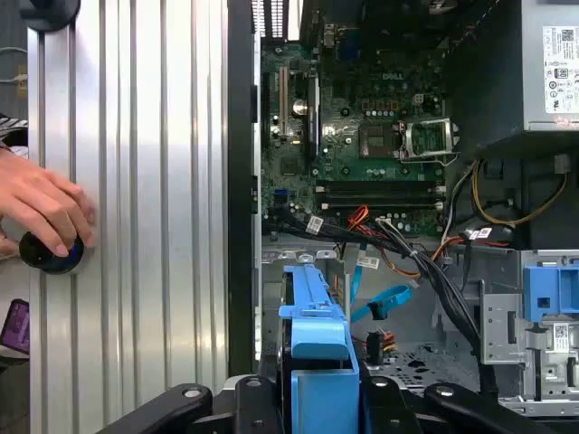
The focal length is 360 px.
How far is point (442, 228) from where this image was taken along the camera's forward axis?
45.2 centimetres

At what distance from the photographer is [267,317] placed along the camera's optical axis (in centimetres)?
45.8

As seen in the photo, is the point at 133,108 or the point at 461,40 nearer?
the point at 461,40

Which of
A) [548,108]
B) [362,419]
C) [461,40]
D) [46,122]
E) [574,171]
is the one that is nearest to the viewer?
[362,419]

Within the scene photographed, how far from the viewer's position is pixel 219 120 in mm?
471

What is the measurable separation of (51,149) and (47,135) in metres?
0.020

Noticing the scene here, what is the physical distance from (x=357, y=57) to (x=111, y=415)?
0.559m

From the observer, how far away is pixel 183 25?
47.2 cm

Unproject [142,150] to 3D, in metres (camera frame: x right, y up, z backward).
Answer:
(-0.189, 0.092, -0.466)

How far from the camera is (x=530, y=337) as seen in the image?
1.001 feet

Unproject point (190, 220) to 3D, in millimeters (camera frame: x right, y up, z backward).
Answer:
(-126, 1, -466)

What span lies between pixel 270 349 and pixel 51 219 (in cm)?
29.0

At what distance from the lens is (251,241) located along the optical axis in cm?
29.4

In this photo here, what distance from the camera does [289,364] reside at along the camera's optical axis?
0.117m

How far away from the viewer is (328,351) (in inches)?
4.50

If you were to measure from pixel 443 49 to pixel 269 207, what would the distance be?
0.990ft

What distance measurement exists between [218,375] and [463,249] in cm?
34.0

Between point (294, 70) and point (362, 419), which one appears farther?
point (294, 70)

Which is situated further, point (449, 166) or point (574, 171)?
point (449, 166)

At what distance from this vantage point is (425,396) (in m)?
0.109

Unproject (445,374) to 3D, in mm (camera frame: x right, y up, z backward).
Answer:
(171, -167, -385)

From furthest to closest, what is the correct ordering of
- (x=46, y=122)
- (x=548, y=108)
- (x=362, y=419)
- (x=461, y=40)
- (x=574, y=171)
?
(x=46, y=122), (x=461, y=40), (x=574, y=171), (x=548, y=108), (x=362, y=419)

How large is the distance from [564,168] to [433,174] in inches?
5.42
